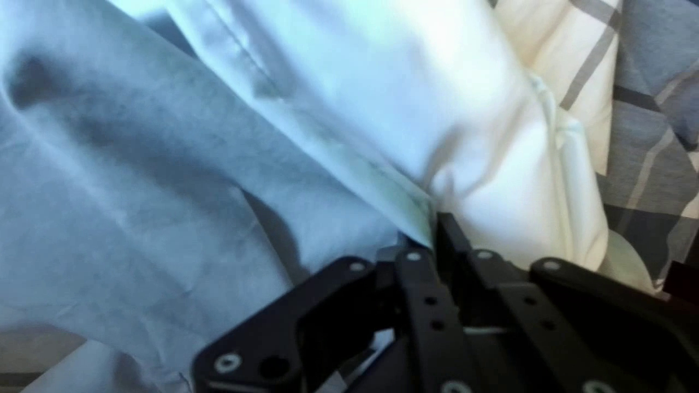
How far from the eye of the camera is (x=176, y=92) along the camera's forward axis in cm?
13.7

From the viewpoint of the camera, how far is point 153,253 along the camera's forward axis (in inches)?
5.84

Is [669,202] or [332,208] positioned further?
[669,202]

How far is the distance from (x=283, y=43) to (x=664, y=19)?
10.44 inches

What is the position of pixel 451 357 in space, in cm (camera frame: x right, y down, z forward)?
(1.9, 3.0, 7.6)

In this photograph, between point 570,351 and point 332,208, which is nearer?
point 570,351

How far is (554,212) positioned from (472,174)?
0.151ft

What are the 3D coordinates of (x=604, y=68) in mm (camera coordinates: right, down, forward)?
(154, -80, 246)

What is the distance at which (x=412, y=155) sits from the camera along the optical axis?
159 millimetres

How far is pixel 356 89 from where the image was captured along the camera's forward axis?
151 mm

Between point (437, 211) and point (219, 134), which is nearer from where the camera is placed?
point (219, 134)

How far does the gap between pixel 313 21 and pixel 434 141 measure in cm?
6.4

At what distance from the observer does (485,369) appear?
8.3 centimetres

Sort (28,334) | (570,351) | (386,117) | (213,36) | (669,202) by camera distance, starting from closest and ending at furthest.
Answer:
(570,351) < (213,36) < (386,117) < (28,334) < (669,202)

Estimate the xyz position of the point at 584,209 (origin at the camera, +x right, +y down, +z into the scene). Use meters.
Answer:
(0.119, 0.006, 0.206)

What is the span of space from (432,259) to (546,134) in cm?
9.0

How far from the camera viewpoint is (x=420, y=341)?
82mm

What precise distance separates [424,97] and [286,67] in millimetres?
53

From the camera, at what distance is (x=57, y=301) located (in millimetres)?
152

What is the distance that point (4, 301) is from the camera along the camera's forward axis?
15.1 cm

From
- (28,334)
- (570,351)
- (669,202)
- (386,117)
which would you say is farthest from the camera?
(669,202)

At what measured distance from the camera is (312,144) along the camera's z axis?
0.463 ft

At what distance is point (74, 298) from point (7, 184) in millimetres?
47
